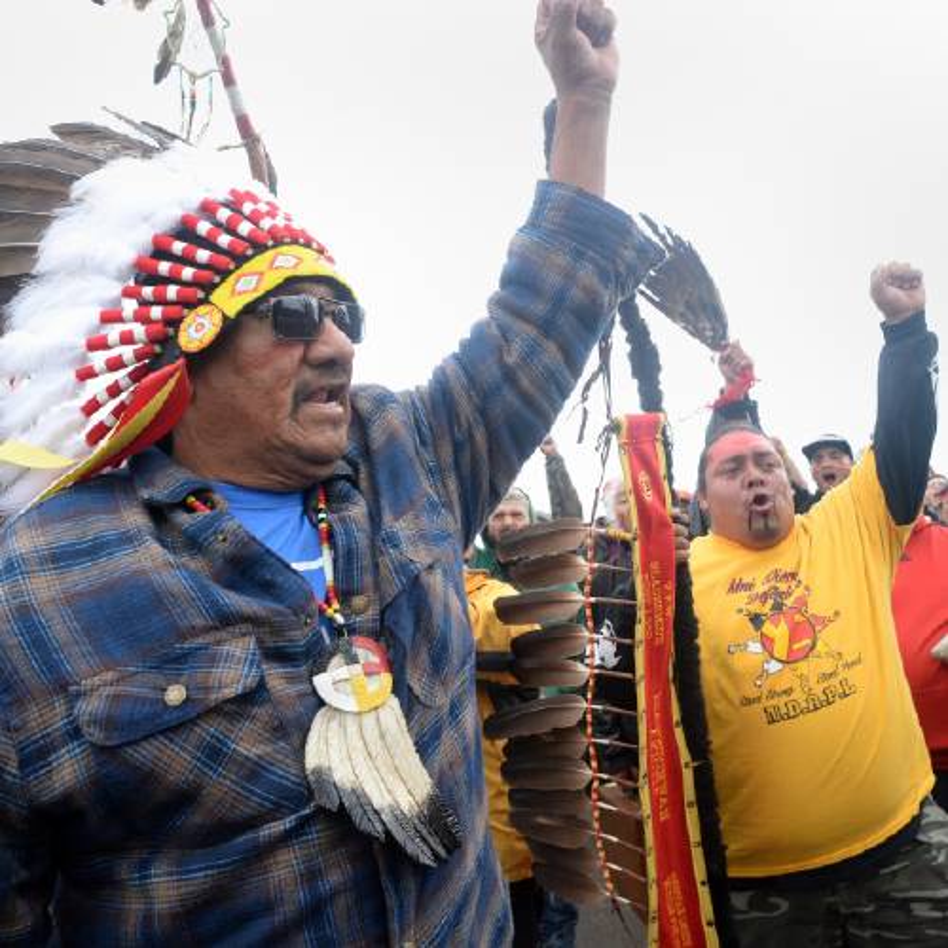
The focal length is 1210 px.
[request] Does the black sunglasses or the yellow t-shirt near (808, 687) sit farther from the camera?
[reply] the yellow t-shirt
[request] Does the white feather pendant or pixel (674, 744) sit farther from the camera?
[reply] pixel (674, 744)
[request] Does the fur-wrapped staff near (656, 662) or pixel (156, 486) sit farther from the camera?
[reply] the fur-wrapped staff near (656, 662)
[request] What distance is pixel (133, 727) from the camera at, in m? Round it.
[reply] approx. 1.2m
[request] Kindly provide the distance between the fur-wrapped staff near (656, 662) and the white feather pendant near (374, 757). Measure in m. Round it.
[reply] approx. 0.7m
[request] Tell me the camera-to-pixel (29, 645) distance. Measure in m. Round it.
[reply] approx. 1.2m
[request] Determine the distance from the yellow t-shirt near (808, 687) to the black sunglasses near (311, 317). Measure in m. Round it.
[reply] approx. 1.0m
